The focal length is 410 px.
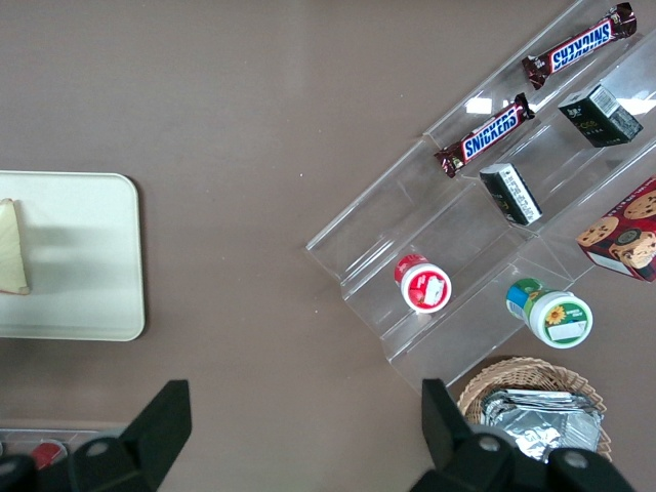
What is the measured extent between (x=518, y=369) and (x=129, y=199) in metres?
0.632

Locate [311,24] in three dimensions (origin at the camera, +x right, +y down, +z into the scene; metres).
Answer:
(-0.032, -0.300, 0.559)

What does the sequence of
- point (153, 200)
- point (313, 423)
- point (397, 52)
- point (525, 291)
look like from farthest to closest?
1. point (313, 423)
2. point (153, 200)
3. point (397, 52)
4. point (525, 291)

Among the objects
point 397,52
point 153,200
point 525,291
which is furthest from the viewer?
point 153,200

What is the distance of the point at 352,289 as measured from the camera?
0.607 m

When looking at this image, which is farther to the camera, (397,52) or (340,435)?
(340,435)

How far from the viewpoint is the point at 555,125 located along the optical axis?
56.8 centimetres

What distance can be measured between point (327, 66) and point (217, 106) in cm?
16.5

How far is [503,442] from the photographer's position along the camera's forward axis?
4.01 inches

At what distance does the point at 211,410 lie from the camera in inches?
26.12

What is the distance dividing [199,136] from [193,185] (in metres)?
0.070

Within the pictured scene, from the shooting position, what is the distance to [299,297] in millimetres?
625

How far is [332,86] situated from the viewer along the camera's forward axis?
572mm

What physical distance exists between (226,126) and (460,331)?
16.92 inches

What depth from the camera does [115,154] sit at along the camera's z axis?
1.957ft

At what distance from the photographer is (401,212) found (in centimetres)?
59.8

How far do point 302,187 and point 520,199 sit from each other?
0.295 metres

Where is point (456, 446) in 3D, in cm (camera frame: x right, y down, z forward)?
(3.1, 5.2, 10.4)

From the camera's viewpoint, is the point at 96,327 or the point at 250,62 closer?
the point at 250,62

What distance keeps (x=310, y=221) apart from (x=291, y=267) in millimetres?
75

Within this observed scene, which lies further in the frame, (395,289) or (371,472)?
(371,472)

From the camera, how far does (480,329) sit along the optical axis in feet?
1.723

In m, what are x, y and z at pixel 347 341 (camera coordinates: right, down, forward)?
(0.021, 0.154, 0.634)
